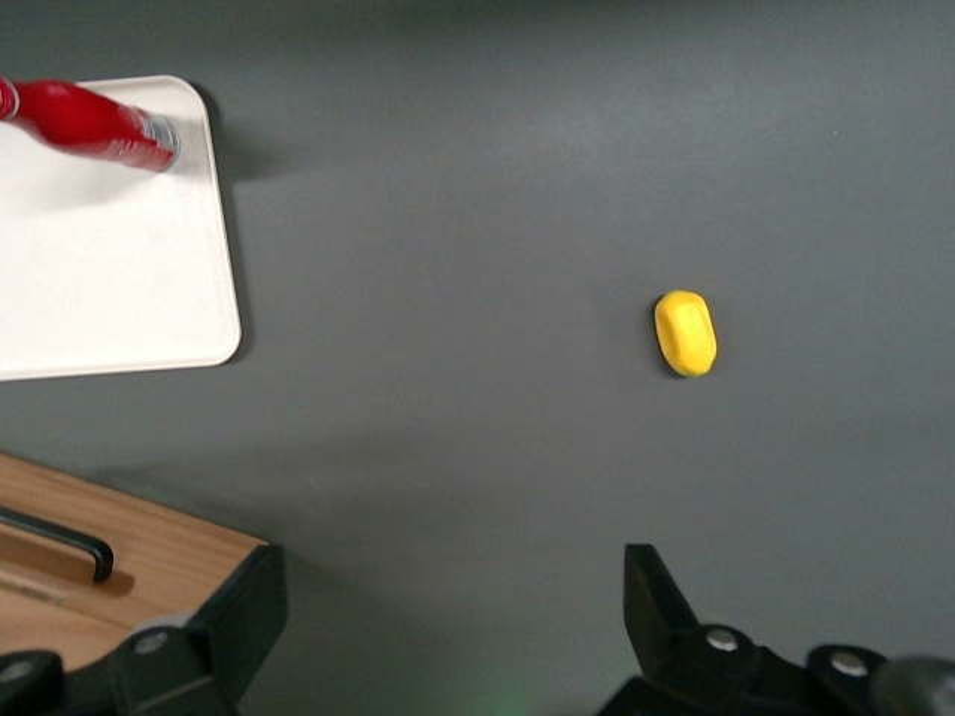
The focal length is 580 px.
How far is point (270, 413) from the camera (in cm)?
57.3
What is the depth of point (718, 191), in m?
0.531
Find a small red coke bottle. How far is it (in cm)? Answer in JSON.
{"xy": [75, 120], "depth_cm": 40.7}
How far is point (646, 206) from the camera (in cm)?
53.4
